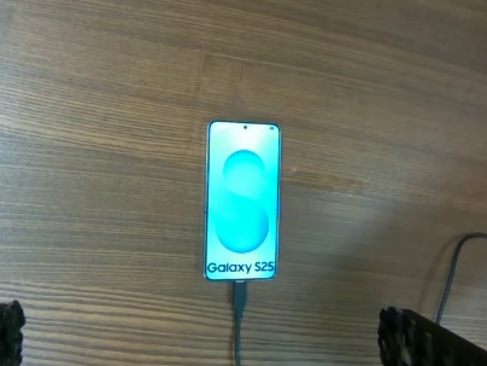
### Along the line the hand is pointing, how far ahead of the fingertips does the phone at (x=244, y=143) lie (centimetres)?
26.8

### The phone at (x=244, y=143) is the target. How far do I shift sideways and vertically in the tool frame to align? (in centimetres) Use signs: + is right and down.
(3.3, 4.8)

